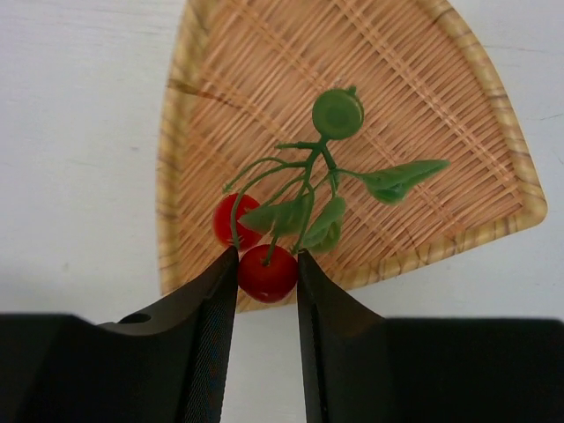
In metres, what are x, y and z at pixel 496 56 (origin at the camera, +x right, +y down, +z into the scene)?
(0.126, -0.094, 0.200)

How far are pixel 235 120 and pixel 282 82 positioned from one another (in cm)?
3.6

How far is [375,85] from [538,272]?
181mm

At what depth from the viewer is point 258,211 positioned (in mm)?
142

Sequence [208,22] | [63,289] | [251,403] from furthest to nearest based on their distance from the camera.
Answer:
1. [251,403]
2. [63,289]
3. [208,22]

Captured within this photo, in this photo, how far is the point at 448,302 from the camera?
261mm

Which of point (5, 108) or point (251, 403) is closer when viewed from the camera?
point (5, 108)

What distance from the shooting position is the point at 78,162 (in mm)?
245

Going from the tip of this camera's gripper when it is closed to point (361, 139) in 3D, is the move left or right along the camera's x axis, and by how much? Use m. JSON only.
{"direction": "right", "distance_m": 0.056}

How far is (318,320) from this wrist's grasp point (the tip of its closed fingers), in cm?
7.5

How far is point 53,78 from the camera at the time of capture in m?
0.225

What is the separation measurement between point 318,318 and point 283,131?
0.518ft

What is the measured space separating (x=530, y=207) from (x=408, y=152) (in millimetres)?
73

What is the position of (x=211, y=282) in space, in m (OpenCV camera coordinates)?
(-0.021, 0.019, 0.102)

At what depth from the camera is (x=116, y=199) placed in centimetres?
25.3

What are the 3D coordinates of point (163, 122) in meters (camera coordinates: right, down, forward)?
(-0.066, -0.052, 0.191)

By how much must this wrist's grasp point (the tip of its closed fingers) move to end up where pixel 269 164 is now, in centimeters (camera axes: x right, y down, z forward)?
(-0.2, -5.0, 7.3)

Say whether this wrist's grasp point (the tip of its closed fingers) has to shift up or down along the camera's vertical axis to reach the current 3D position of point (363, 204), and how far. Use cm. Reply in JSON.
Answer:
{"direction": "up", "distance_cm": 2.4}

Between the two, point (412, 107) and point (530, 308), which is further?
point (530, 308)

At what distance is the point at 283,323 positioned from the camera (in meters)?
0.281

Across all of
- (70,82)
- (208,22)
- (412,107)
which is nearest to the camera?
(208,22)

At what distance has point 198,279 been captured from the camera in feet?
0.346

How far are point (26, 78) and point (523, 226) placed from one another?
0.322m

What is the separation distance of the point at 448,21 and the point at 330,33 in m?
0.060

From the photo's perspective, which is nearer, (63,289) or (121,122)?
(121,122)

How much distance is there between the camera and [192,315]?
7.7cm

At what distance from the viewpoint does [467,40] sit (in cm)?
17.5
